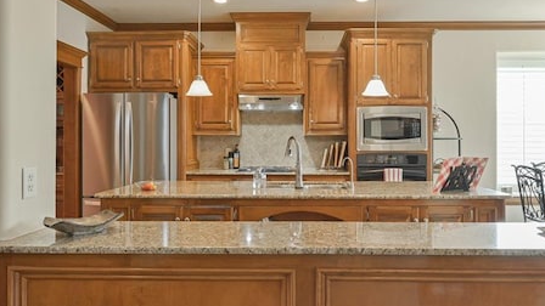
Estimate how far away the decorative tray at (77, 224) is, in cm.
157.3
